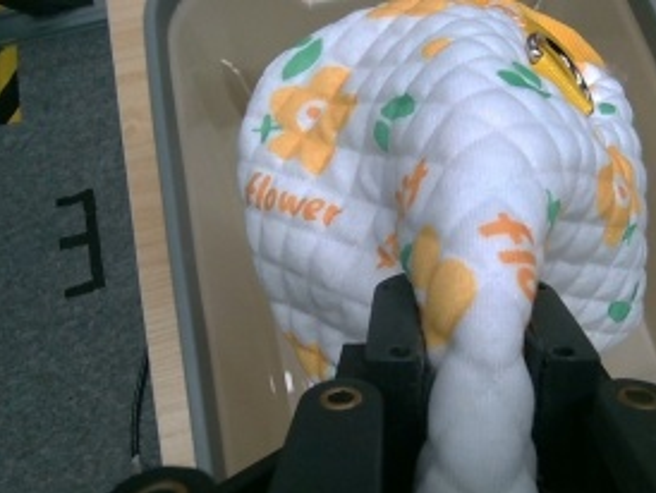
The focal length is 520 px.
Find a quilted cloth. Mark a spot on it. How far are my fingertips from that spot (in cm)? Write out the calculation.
Where the fingertips would meet: at (454, 317), depth ≈ 11.2 cm
Quilted cloth: at (439, 166), depth ≈ 8.8 cm
Forward = object depth − fingertip depth = 8.8 − 11.2 = -2.4 cm
Right of the fingertips ≈ -0.5 cm
Down from the fingertips ≈ -2.7 cm
Straight-line distance = √(forward² + right² + down²) = √((-2.4)² + (-0.5)² + (-2.7)²) = 3.6 cm
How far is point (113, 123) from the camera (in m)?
0.970
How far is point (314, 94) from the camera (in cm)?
12.9
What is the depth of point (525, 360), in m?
0.084
